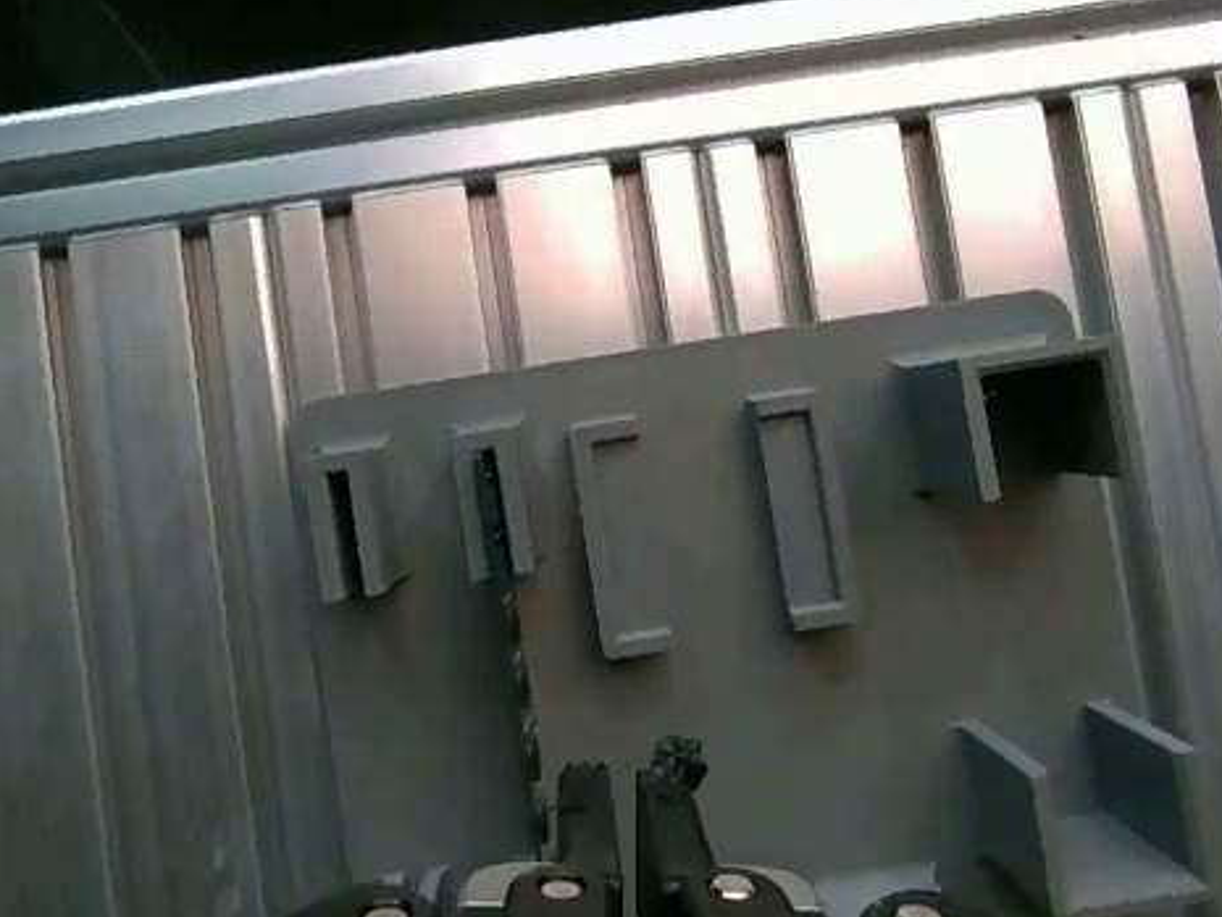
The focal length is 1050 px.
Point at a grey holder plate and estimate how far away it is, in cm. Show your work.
Position in the image: (808, 553)
Opposite edges: (333, 716), (1120, 596)
Size in the image = √((1120 - 333)² + (716 - 596)²) = 796 px
True size ≈ 20.7 cm
Depth = focal length · true size / size in the image = 1050 · 20.7 / 796 = 27.3 cm
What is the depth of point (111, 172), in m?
0.285
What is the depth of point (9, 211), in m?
0.281
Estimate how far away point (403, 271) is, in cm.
28.0
